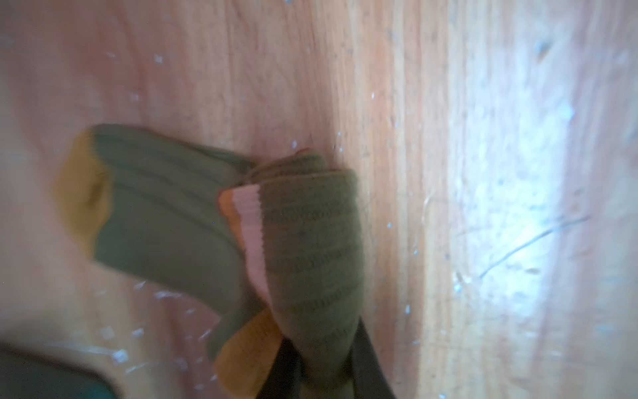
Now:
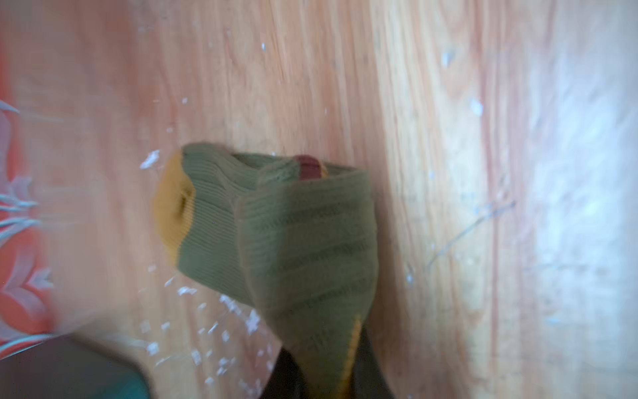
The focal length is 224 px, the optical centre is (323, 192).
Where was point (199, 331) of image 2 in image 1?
[186, 338]
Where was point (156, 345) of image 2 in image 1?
[124, 353]
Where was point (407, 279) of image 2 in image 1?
[454, 288]
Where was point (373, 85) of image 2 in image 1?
[441, 70]
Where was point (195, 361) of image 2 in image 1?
[181, 368]
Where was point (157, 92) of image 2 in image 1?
[112, 42]
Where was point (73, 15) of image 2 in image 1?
out of view
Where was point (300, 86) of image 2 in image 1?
[339, 59]
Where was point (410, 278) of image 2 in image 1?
[458, 288]
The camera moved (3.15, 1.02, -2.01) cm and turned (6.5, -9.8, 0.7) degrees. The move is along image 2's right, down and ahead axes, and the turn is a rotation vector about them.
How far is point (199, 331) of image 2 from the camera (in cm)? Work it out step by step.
In image 1: (186, 338)
Lens distortion: small, but non-square pixels can throw off triangulation
Estimated depth ≈ 17.5 cm
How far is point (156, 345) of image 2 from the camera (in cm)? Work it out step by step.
In image 1: (124, 353)
Lens distortion: small, but non-square pixels can throw off triangulation
Estimated depth ≈ 21.5 cm
